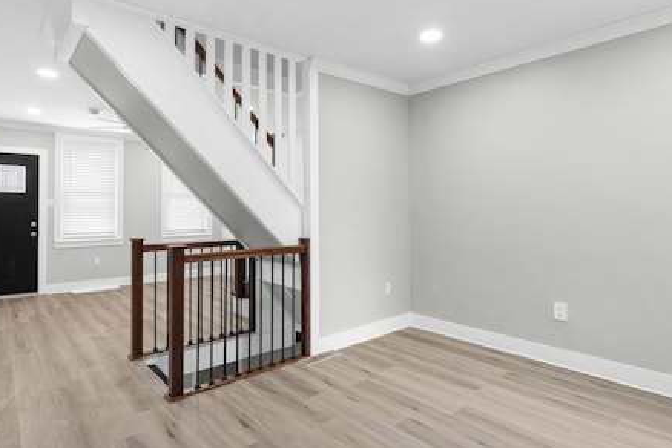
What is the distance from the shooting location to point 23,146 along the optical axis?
5.42 m

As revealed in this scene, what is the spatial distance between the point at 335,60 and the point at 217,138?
1252 mm

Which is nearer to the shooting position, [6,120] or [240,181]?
[240,181]

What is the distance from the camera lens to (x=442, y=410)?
7.93 ft

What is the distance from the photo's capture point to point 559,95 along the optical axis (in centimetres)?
308

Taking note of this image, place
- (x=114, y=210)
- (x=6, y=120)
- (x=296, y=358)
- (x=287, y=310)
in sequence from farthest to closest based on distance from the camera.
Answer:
1. (x=114, y=210)
2. (x=6, y=120)
3. (x=287, y=310)
4. (x=296, y=358)

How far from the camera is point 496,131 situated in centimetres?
343

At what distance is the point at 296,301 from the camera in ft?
11.9

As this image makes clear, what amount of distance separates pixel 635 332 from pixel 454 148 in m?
1.93

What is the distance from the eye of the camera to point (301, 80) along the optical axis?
3.37 metres

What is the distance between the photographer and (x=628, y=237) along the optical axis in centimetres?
277

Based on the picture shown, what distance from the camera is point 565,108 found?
10.0ft

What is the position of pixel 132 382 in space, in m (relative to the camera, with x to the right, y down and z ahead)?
(-1.39, 1.08, 2.72)

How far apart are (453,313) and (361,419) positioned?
1768mm

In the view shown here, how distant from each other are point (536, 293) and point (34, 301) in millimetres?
5762

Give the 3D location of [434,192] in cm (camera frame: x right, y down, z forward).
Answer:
(93, -30, 388)

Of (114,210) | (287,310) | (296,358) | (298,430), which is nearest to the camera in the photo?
(298,430)

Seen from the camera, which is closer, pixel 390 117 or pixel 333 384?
pixel 333 384

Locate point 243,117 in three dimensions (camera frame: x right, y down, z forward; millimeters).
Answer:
(-701, -802, 3002)

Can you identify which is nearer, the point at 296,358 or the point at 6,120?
the point at 296,358

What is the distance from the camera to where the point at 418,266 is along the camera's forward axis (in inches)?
160

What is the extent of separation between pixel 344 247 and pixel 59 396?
2281 mm

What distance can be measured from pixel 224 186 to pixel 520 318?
2.55 meters
